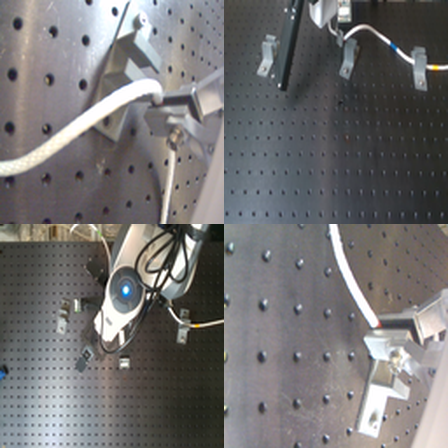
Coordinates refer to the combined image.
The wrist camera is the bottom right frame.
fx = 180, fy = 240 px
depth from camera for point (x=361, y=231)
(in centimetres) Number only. 16.4
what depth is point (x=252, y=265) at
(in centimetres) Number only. 10.5
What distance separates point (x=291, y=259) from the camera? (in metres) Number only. 0.122
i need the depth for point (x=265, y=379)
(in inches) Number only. 4.3
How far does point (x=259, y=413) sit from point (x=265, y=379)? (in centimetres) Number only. 1.7
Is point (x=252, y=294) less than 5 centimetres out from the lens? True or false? false
